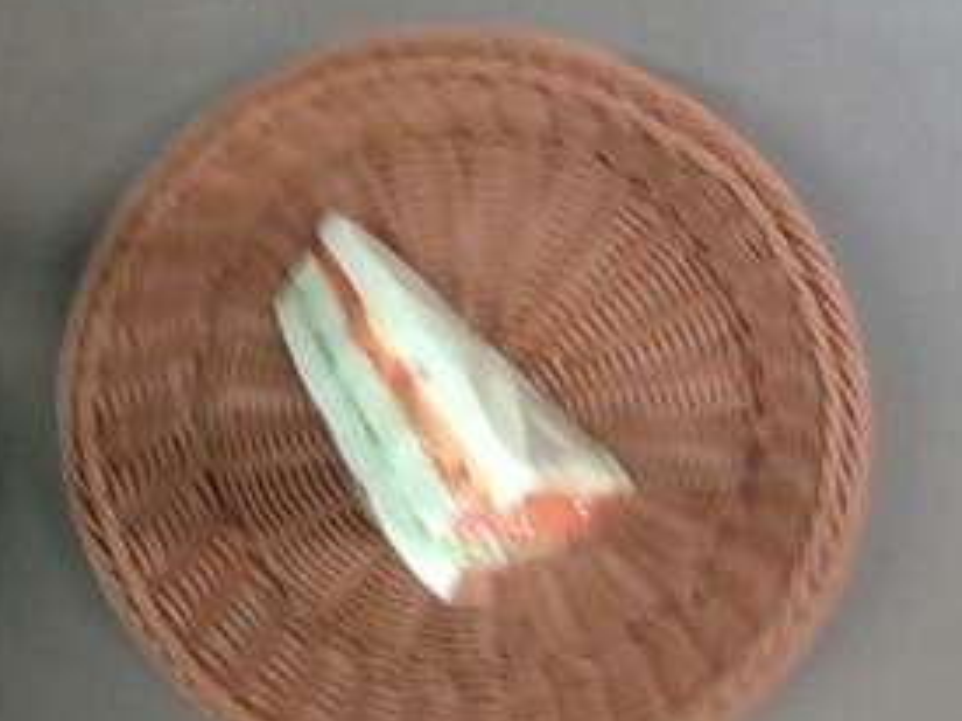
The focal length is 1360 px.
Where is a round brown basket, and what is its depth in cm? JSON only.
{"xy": [596, 222], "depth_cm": 52.2}
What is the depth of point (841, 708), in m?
0.573
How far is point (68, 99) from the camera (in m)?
0.523
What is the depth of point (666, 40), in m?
0.525
